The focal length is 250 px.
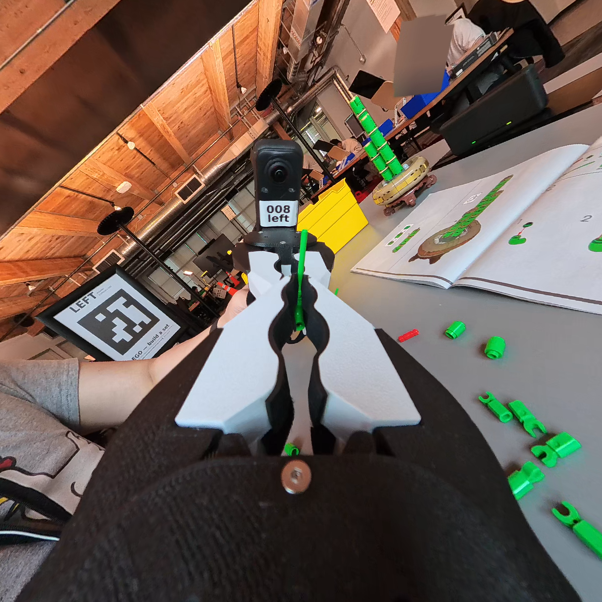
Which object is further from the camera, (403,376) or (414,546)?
(403,376)

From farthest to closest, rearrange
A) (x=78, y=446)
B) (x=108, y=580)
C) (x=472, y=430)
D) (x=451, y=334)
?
(x=78, y=446), (x=451, y=334), (x=472, y=430), (x=108, y=580)

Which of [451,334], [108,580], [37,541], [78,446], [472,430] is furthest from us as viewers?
[78,446]

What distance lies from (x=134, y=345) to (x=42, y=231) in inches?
190.20

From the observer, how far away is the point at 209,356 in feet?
0.273

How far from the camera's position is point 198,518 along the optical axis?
0.147ft

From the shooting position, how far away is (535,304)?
14.5 cm

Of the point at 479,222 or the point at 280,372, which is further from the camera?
the point at 479,222

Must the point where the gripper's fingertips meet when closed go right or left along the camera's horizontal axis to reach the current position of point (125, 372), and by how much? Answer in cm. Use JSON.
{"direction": "left", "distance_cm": 27.4}

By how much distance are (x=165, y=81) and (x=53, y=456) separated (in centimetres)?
311.5

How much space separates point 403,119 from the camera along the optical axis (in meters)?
2.198

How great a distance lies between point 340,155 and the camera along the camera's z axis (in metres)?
3.375

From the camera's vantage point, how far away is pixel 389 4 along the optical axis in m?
2.536

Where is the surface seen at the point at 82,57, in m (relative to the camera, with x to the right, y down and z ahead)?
(-1.850, -2.063, 2.143)

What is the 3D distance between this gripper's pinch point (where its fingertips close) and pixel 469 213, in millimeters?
226

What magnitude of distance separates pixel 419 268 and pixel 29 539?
16.54 inches

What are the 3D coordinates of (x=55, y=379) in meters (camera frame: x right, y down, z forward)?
(-0.335, 0.107, 0.345)

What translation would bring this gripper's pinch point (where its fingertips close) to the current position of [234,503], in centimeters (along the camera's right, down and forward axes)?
(-1.1, 5.0, -10.7)

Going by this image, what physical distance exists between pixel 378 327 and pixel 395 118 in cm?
276.6

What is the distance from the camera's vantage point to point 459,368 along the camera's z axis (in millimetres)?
148

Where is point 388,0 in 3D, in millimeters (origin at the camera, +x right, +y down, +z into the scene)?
(876, -2990, 2516)

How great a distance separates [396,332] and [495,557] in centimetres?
17.9

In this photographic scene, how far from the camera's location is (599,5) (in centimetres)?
317.0

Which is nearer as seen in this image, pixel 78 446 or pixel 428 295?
pixel 428 295

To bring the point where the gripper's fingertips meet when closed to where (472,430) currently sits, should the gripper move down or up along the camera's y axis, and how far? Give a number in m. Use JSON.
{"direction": "down", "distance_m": 0.045}

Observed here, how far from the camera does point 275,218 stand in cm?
26.6

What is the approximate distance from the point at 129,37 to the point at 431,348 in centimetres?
342.8
